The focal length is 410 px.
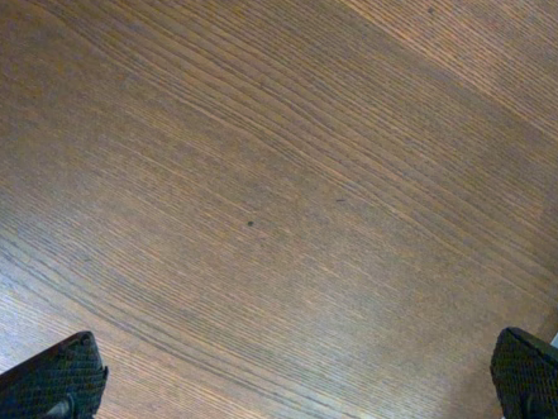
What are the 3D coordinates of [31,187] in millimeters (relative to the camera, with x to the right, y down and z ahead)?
(-165, -14, 283)

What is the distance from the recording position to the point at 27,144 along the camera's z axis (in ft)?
0.914

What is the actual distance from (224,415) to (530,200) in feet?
0.897

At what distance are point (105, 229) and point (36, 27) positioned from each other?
0.136m

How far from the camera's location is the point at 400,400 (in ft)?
1.004

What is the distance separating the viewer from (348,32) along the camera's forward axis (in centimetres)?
26.6

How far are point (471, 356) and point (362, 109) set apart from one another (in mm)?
200

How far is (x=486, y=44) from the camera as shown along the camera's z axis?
266 millimetres

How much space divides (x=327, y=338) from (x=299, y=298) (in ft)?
0.123

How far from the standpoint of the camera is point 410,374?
0.993 feet

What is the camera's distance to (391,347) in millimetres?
299

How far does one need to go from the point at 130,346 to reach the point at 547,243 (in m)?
0.310

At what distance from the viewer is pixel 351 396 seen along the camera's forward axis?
305 millimetres

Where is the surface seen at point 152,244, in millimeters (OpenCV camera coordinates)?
(-87, 24, 288)

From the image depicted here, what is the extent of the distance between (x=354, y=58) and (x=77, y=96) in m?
0.183

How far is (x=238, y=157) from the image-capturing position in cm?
27.9

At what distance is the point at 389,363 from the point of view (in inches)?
11.87

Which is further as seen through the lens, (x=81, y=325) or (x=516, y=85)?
(x=81, y=325)

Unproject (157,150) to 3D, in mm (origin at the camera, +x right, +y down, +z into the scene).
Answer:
(-80, -40, 278)

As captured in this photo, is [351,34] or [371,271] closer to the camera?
[351,34]
